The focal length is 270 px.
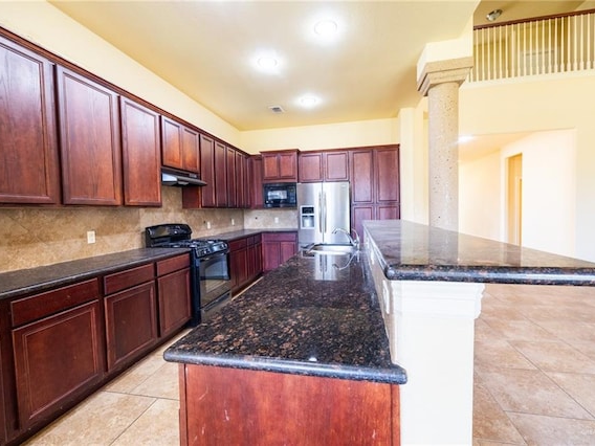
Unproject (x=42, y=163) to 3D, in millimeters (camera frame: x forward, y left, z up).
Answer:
(1785, 1648, 384)

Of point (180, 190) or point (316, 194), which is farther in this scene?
point (316, 194)

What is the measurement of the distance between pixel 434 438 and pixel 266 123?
511 cm

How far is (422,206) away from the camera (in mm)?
4423

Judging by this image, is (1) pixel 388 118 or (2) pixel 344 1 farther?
(1) pixel 388 118

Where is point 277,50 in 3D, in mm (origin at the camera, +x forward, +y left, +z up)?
(2819, 209, 1817)

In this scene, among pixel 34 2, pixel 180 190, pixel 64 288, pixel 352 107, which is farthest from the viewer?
pixel 352 107

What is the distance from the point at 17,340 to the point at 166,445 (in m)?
0.96

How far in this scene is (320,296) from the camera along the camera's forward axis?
1.17 m

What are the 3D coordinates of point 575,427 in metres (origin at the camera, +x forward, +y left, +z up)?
(1.44, -1.55, -1.14)

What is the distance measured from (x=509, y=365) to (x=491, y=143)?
5.44 metres

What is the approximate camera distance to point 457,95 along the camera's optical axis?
2.76m

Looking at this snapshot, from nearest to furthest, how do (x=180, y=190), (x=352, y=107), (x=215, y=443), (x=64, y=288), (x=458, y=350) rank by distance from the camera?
(x=458, y=350) < (x=215, y=443) < (x=64, y=288) < (x=180, y=190) < (x=352, y=107)

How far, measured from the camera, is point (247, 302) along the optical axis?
1.12 m

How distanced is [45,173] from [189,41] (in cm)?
179

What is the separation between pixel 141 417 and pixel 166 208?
2.27 meters

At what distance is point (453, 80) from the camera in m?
2.68

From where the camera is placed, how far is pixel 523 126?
423cm

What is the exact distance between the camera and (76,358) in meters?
1.73

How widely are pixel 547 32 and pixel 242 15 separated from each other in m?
6.43

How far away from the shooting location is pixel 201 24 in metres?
2.42

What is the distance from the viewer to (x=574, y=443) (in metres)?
1.35

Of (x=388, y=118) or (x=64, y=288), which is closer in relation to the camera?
(x=64, y=288)
